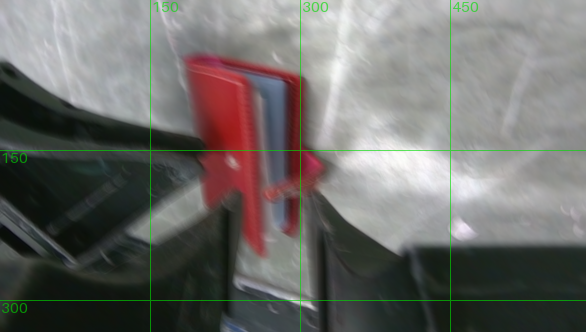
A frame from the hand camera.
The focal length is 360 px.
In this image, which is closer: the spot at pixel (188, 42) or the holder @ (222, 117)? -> The holder @ (222, 117).
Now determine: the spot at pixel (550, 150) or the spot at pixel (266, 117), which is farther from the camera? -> The spot at pixel (266, 117).
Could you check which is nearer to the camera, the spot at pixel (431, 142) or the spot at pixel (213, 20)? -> The spot at pixel (431, 142).
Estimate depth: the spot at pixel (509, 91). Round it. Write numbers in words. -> Thirteen centimetres.
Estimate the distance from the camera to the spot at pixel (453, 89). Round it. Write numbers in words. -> Fifteen centimetres.
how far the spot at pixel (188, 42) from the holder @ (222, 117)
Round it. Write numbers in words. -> Seven centimetres.
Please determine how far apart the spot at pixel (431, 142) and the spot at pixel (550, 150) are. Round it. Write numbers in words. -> Four centimetres.
